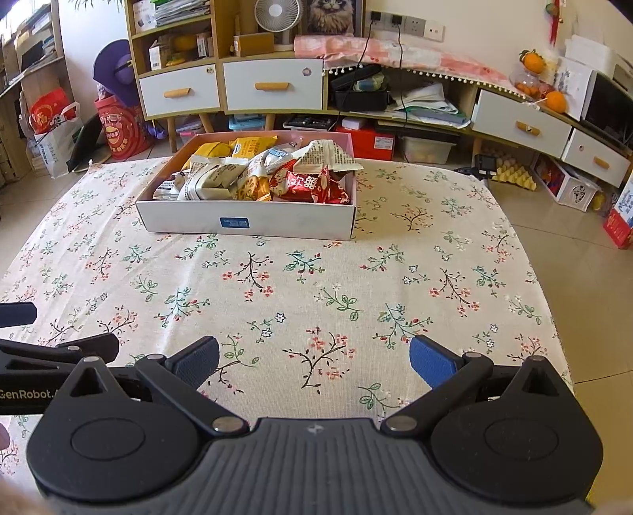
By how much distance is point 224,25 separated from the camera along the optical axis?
76.6 centimetres

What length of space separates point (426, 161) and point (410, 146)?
10.4cm

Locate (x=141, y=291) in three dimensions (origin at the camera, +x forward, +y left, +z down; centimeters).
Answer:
(26.8, 17.8, 2.3)

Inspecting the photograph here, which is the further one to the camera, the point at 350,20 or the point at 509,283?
the point at 350,20

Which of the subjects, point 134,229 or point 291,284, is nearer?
point 291,284

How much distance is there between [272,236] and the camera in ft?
1.039

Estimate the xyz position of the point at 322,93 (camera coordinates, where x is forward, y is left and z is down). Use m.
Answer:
(0.907, -0.030, -0.619)

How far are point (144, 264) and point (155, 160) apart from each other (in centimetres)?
27.9

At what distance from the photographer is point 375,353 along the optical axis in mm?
228

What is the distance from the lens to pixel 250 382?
0.684ft

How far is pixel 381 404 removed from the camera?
199 mm

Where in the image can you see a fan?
(276, 16)

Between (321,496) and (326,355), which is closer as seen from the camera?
(321,496)

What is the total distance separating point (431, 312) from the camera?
25.4 centimetres

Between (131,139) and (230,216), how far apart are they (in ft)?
4.231

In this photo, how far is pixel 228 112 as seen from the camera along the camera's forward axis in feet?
3.252

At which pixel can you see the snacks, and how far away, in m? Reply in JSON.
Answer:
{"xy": [261, 174], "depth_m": 0.291}

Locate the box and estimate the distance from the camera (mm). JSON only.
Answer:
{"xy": [245, 222], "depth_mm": 302}

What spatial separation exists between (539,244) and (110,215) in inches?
47.18

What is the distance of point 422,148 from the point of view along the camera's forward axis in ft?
3.402
